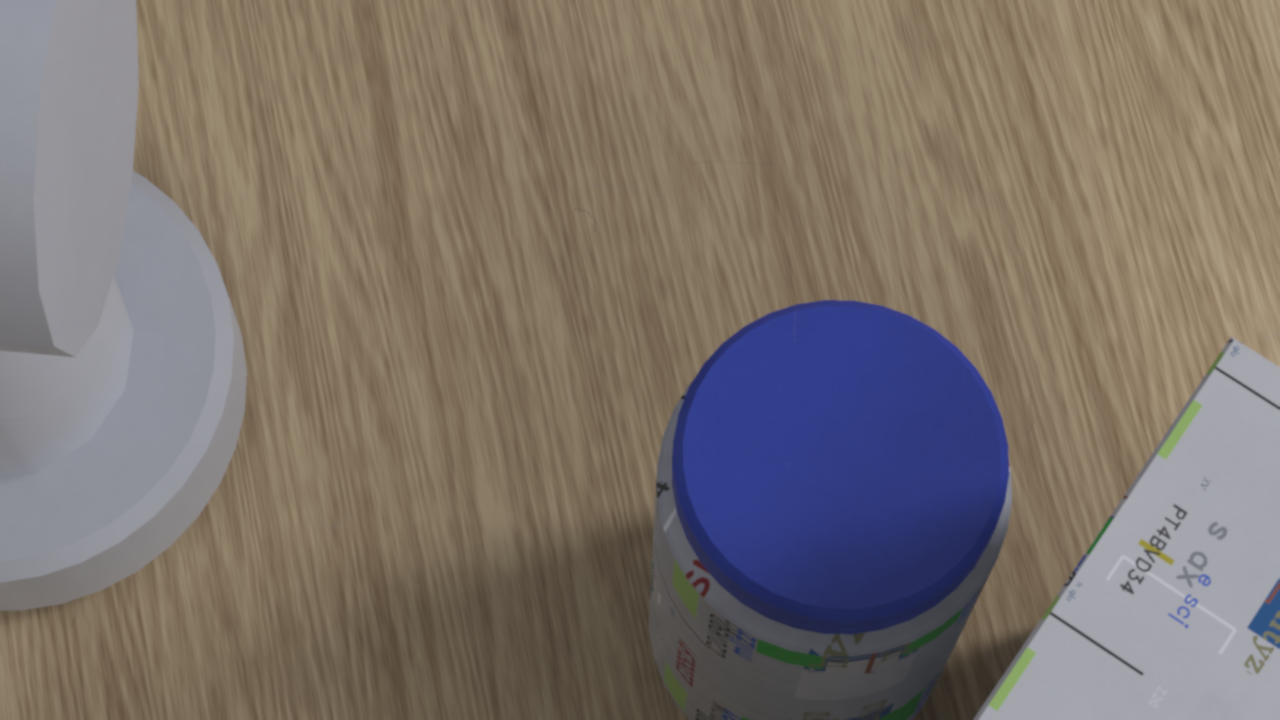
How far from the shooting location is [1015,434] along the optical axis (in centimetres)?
73.2

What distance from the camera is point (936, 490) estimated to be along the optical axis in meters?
0.577

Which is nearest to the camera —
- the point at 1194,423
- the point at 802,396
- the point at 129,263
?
the point at 1194,423

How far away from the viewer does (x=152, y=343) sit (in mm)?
701

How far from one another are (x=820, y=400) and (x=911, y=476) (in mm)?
25

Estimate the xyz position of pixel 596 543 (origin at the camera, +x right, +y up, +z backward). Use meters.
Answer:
(-0.011, -0.047, -0.721)

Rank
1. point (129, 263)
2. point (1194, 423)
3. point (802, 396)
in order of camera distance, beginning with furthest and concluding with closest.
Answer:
point (129, 263)
point (802, 396)
point (1194, 423)

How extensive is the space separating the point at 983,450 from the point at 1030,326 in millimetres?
168

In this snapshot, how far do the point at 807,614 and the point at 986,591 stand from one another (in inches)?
6.25

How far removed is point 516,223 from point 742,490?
0.633 ft

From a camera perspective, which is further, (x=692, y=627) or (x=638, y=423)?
(x=638, y=423)

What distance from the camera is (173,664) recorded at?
710 mm

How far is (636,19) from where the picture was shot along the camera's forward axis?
771 millimetres

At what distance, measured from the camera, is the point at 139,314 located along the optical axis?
27.69 inches

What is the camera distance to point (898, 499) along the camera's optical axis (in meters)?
0.576

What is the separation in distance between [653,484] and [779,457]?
15.1cm

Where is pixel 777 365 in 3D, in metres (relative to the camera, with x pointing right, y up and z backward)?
(0.028, -0.001, -0.585)

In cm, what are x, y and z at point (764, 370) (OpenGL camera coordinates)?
(2.6, -0.2, -58.5)

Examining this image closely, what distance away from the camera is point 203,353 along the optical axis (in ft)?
2.297

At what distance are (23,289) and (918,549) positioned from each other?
0.185m

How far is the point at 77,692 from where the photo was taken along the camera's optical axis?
2.319ft

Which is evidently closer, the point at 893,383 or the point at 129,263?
the point at 893,383

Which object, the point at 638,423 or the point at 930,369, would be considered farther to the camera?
the point at 638,423
